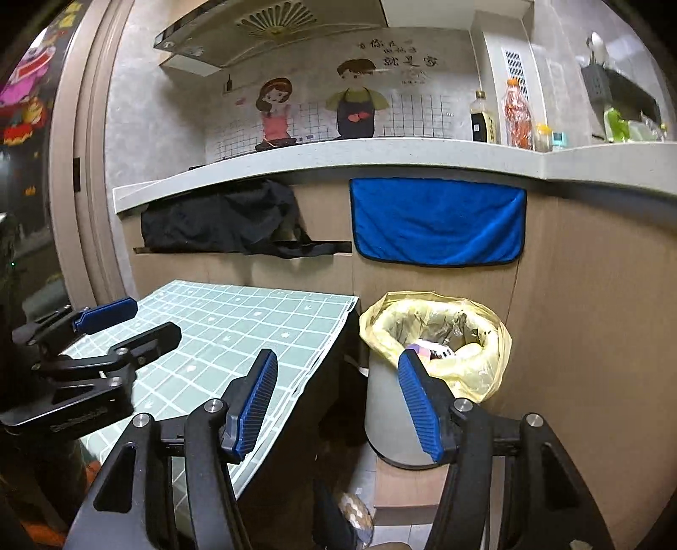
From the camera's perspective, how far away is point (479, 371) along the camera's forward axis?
12.73 inches

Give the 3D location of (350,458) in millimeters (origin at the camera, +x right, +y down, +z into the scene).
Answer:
(41, 537, 688)

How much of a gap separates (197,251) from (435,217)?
648mm

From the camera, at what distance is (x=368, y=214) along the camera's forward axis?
1.648 ft

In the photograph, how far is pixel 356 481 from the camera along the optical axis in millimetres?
603

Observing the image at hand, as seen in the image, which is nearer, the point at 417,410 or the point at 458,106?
the point at 417,410

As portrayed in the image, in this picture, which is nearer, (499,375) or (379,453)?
(499,375)

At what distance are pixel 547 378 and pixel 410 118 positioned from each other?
3.300 ft

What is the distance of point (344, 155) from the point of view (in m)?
0.46

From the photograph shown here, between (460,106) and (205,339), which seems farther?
(460,106)

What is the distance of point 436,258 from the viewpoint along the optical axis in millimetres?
496

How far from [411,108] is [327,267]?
0.80 m

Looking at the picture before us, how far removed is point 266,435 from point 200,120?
1520mm

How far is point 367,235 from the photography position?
518mm

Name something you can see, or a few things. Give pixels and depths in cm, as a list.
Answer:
- blue towel (438, 222): 46.9 cm
- grey shelf (339, 159): 46.6 cm
- black cloth (224, 224): 58.9 cm
- trash bin (394, 419): 39.9 cm
- counter (220, 322): 50.3 cm
- yellow bag (487, 372): 31.7 cm

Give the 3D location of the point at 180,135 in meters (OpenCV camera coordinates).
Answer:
(-0.792, -0.765, 0.980)

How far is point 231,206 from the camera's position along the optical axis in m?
0.59

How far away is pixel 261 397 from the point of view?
0.09m
